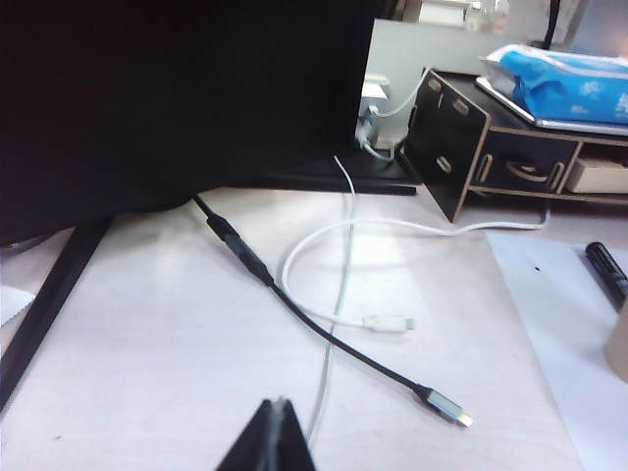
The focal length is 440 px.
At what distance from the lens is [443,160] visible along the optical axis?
0.51 meters

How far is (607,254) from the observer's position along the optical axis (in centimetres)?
44.4

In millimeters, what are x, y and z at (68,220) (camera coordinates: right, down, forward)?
(-178, -11, 314)

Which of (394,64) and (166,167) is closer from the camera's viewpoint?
(166,167)

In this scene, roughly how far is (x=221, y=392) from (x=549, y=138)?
38.8 cm

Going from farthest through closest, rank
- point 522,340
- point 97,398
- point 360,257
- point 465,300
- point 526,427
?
point 360,257, point 465,300, point 522,340, point 526,427, point 97,398

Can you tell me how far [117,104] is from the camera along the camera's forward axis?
0.971 feet

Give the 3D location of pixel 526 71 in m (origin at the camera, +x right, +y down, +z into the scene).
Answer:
(0.207, -0.168, 0.454)

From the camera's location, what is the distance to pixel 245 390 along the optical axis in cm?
27.6

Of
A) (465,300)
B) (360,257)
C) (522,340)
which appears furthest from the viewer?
(360,257)

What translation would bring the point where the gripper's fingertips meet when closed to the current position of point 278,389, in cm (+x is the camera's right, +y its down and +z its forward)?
(-1.8, 5.8, 18.4)

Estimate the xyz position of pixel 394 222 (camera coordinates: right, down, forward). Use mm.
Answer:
(77, -15, 473)

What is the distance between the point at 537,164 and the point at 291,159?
252 millimetres

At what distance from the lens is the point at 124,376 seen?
0.895 feet

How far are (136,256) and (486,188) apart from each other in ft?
1.14

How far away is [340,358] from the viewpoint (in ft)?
1.00

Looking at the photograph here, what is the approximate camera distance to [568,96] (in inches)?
17.09

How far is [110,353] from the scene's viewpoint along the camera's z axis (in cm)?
28.6

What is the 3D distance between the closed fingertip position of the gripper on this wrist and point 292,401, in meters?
0.19

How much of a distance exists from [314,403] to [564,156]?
36.4 centimetres

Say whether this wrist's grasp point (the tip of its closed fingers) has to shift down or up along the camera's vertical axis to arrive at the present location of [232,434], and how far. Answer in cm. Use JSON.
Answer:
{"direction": "down", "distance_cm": 7.3}

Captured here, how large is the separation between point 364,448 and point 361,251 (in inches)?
7.83

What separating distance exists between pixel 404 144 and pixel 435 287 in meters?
0.30

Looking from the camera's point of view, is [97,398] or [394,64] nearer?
[97,398]

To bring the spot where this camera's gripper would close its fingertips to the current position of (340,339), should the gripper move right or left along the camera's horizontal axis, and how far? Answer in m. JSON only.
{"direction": "right", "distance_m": 0.022}

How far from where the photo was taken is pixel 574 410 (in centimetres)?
29.4
